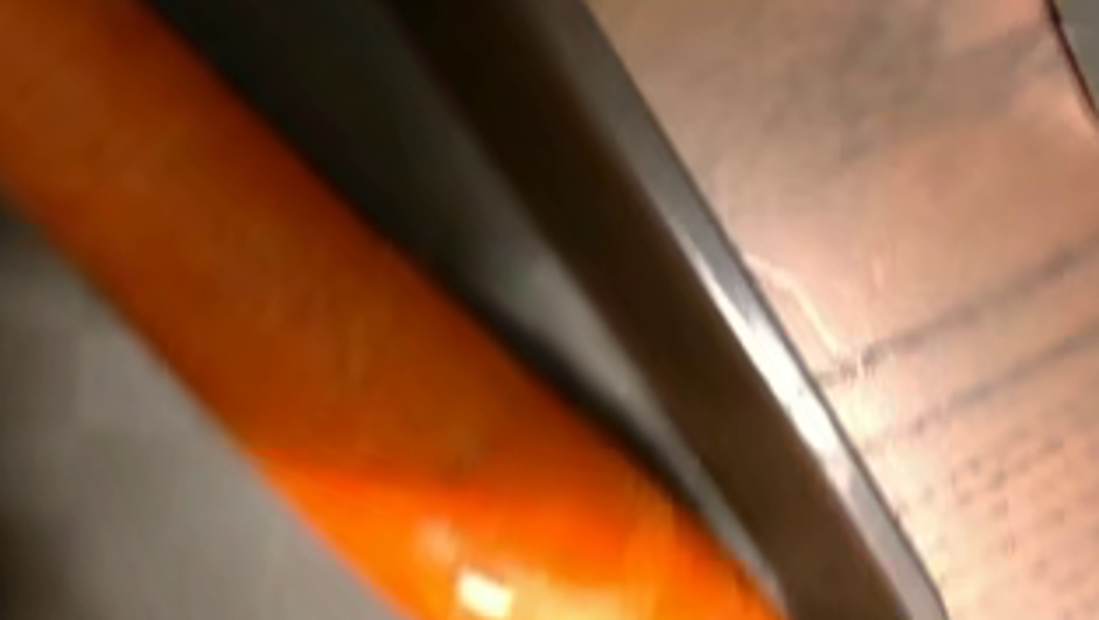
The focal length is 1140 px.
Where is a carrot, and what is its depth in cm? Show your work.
Location: (481, 506)
Edge pixels: (189, 389), (353, 215)
Size in the image = √((353 − 189)² + (389 − 215)²) = 239 px
Physical size ≈ 2.2 cm
Distance = focal length × physical size / size in the image = 1140 × 2.2 / 239 = 10.5 cm
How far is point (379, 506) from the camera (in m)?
0.107
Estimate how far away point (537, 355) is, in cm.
12.8
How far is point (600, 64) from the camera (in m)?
0.107
